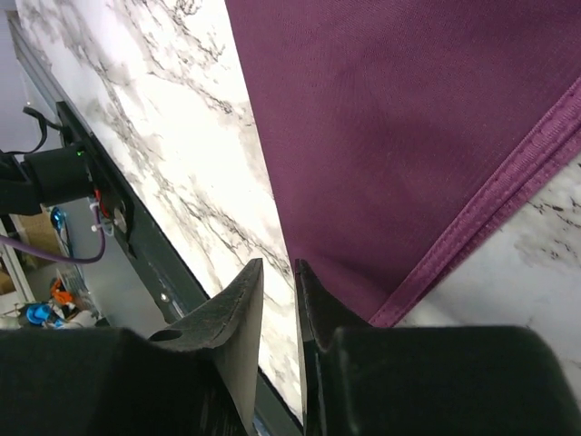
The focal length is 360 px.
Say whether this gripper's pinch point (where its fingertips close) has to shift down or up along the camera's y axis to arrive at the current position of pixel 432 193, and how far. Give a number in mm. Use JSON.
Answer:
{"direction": "up", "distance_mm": 28}

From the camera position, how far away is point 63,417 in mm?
29

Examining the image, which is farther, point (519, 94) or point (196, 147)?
point (196, 147)

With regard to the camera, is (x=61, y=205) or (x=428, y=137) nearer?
(x=428, y=137)

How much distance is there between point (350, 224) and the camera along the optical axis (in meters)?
0.153

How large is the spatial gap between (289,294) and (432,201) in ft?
0.383

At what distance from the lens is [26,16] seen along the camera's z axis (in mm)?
440

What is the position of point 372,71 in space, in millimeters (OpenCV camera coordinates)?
(27, -50, 120)

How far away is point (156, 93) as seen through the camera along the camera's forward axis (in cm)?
25.2

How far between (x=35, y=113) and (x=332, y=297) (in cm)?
48.3

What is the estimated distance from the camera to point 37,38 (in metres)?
0.441

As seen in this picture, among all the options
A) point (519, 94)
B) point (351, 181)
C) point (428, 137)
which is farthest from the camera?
point (351, 181)

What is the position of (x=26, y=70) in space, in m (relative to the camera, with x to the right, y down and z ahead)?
(-0.410, -0.230, 0.542)

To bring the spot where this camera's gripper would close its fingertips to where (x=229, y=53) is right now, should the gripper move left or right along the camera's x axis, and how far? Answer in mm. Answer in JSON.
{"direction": "left", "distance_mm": 26}

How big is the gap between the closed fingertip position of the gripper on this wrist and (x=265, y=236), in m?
0.063

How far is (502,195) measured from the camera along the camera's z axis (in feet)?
0.338

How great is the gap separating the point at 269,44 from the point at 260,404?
0.921ft

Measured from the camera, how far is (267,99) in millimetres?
167

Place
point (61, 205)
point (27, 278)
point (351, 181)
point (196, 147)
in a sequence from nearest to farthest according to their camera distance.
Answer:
1. point (351, 181)
2. point (196, 147)
3. point (61, 205)
4. point (27, 278)

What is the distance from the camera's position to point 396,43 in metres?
0.111

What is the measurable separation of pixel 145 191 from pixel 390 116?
0.275 meters

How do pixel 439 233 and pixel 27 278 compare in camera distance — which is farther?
pixel 27 278

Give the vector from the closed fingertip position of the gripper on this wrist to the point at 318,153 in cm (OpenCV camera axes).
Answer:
(1.7, -4.8, 0.4)

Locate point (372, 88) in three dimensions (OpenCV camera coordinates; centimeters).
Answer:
(2.7, -4.5, 12.2)

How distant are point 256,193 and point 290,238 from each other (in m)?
0.033

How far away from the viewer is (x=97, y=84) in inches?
13.26

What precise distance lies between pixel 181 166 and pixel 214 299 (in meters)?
0.182
